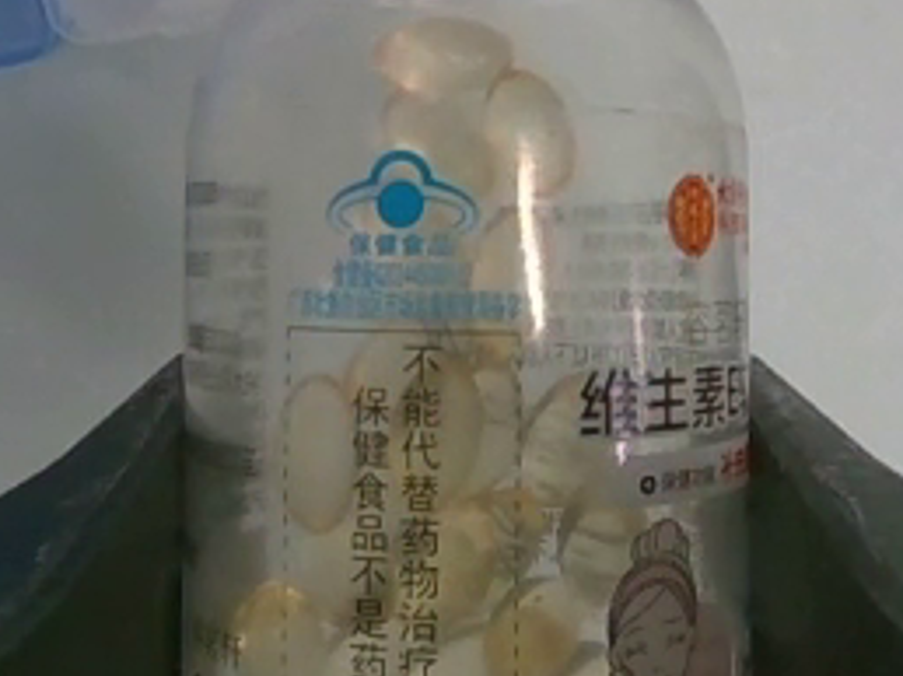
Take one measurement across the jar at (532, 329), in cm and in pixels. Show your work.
Real size ≈ 4.7 cm
Endpoints: (190, 329), (743, 329)
Size in pixels = 743 − 190 = 553 px
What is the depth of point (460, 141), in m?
0.107
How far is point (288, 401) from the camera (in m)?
0.107
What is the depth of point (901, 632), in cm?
8.1
